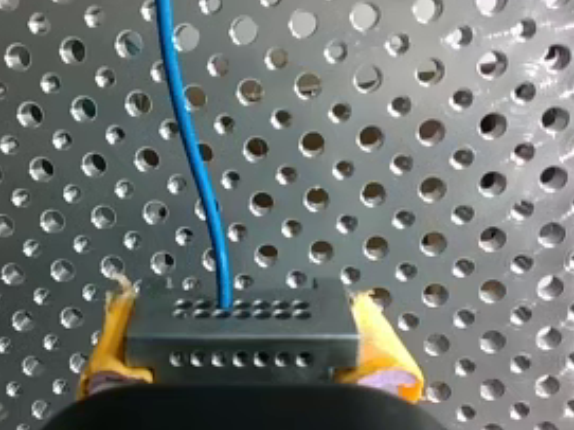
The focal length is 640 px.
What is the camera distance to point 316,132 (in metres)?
0.226

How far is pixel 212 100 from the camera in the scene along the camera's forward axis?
0.733ft

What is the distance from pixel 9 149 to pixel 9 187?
1.4cm

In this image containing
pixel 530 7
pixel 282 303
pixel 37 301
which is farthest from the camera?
pixel 37 301

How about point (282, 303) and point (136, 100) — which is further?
point (136, 100)

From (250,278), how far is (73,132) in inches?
3.37

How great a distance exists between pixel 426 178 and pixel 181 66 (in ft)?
0.315

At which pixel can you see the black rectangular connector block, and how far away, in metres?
(242,344), 0.108 metres

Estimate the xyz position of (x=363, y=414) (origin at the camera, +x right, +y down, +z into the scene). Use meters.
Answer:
(0.009, 0.025, 0.080)

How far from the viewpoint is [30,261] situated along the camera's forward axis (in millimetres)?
240

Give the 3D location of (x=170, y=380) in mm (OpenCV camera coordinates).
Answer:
(-21, 29, 111)

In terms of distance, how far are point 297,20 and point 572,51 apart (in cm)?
9.0

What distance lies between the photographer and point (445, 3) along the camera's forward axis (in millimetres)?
215

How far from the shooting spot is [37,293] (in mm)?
245

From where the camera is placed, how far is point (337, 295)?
0.122 metres

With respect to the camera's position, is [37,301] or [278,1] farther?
[37,301]

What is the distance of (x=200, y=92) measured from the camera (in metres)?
0.225

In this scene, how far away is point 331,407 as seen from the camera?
3.17 inches
